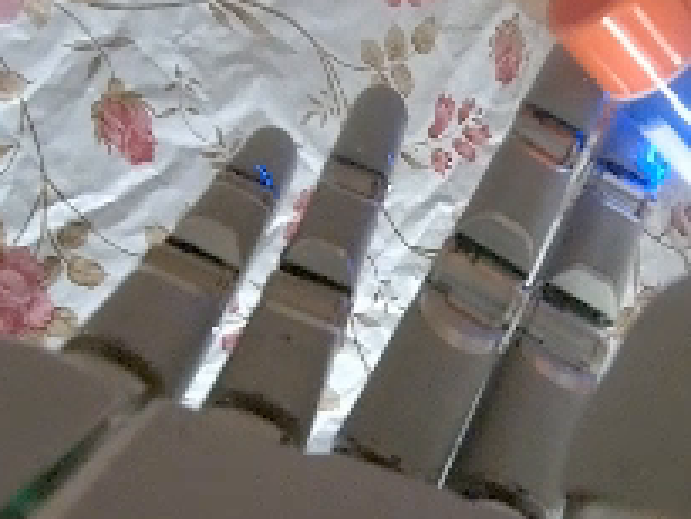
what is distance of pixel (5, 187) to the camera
46.3 cm
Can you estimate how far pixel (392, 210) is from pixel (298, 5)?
13.9 cm
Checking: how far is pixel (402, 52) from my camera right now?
52.0 cm
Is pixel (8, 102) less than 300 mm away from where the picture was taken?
No
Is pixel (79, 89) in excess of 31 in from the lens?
No
